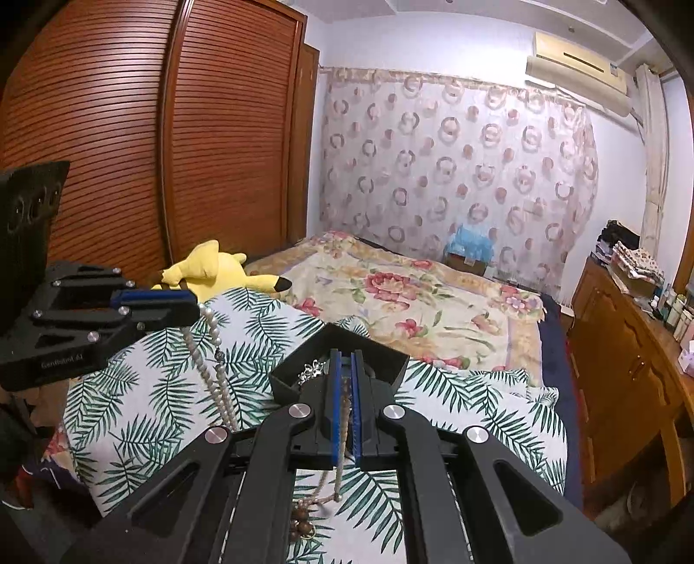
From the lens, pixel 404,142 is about 181.5 cm away.
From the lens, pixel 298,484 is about 22.6 cm away.
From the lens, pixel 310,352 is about 35.9 cm away.
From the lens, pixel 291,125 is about 120.2 cm away.
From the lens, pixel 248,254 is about 129.3 cm away.
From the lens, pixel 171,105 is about 62.2 cm away.
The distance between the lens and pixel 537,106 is 118.1 cm.
